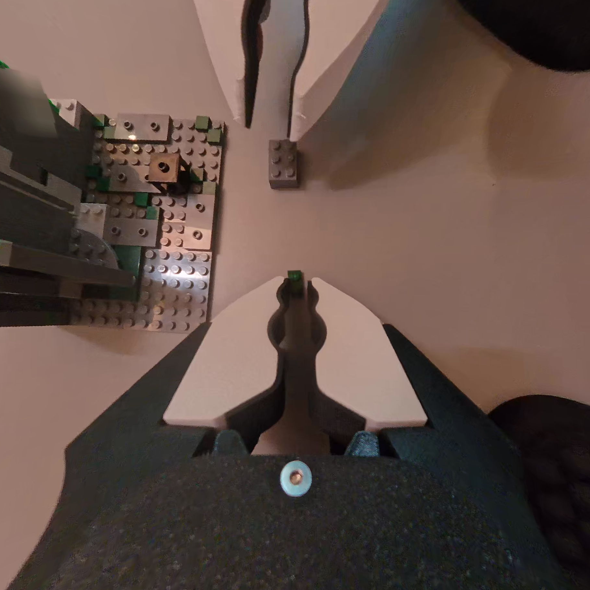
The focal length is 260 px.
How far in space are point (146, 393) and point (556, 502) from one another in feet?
0.572

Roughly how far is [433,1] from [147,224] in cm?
22.0

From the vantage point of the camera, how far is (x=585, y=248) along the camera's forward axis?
5.51 inches

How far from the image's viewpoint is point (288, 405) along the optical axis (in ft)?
0.472

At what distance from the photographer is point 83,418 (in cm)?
15.1

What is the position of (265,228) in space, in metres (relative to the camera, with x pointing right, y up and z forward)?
(-0.017, 0.039, 0.155)

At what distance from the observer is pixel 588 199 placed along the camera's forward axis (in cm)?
14.2

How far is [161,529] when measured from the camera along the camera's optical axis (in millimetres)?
42

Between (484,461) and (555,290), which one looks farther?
(555,290)

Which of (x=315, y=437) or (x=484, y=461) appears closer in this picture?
(x=484, y=461)

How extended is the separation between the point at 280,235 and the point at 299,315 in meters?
0.048

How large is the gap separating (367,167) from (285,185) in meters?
0.049

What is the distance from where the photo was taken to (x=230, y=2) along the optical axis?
91 millimetres

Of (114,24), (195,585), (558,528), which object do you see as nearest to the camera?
(195,585)

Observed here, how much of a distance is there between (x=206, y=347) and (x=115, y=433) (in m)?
0.030

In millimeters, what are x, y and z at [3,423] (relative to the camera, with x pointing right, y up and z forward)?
(-170, -75, 154)

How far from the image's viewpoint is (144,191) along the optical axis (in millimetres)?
156

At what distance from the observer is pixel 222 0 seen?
0.091 meters

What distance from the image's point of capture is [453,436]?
0.194 ft

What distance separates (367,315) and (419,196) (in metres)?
0.094

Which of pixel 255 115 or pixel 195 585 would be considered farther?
pixel 255 115

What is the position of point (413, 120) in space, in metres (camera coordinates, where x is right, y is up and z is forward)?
(0.071, 0.103, 0.155)

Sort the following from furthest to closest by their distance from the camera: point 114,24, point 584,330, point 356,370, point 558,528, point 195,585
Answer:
point 114,24, point 584,330, point 558,528, point 356,370, point 195,585
